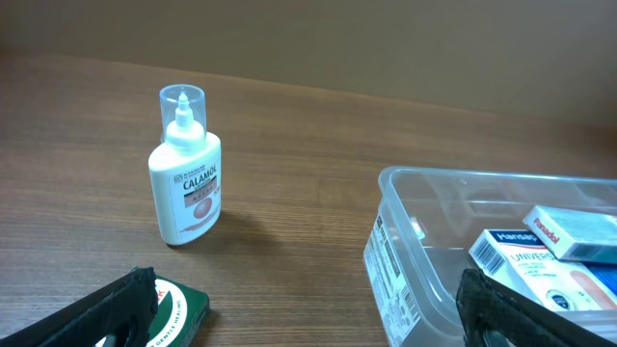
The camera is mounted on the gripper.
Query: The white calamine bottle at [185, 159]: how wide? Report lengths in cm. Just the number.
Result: 5.7
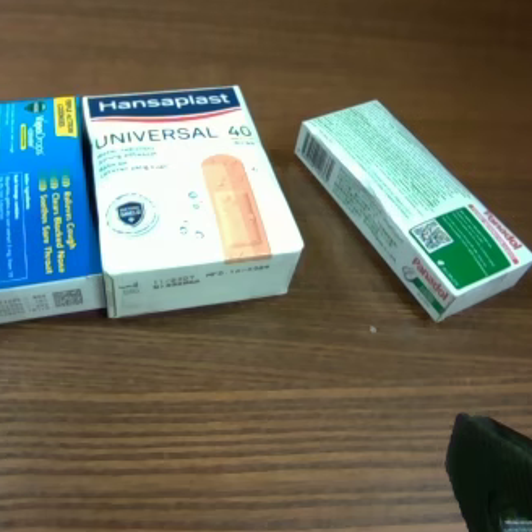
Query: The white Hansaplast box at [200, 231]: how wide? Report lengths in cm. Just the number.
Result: 7.6
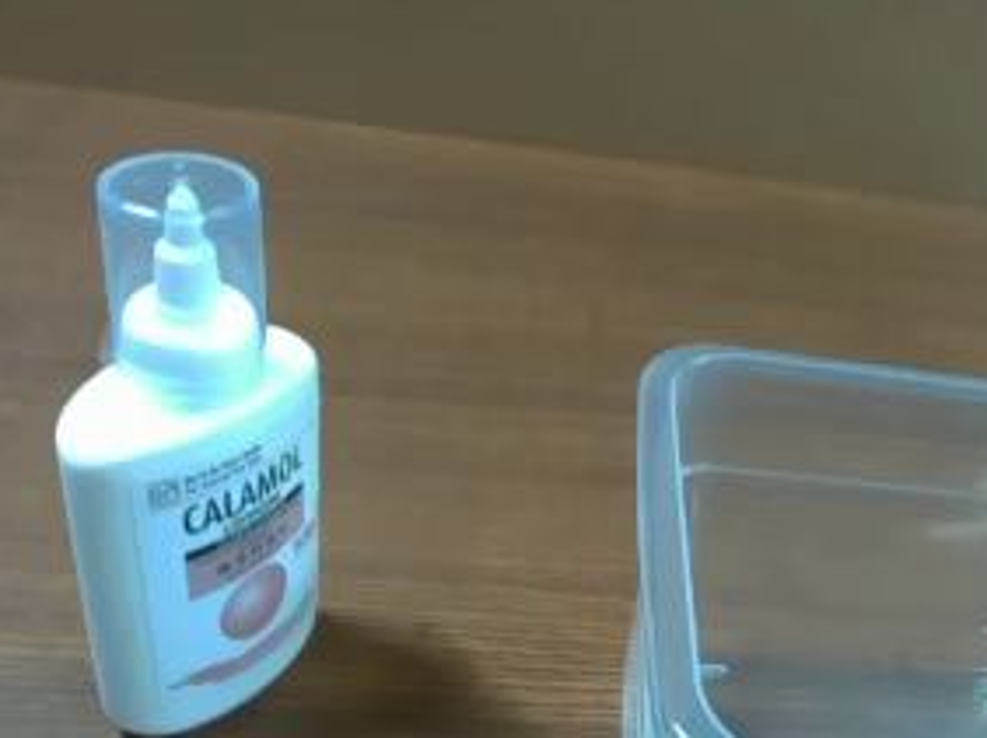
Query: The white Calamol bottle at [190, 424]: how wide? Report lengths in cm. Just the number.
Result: 5.7
